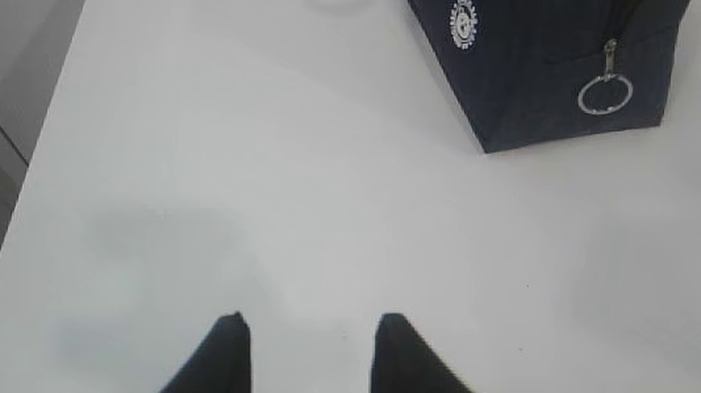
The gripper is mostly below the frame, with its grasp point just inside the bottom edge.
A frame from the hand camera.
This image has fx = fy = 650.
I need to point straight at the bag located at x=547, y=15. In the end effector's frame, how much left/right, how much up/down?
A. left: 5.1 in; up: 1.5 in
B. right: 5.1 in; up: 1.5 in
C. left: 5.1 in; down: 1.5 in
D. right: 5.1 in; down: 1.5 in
B.
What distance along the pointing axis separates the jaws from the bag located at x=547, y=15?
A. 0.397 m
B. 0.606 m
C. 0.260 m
C.
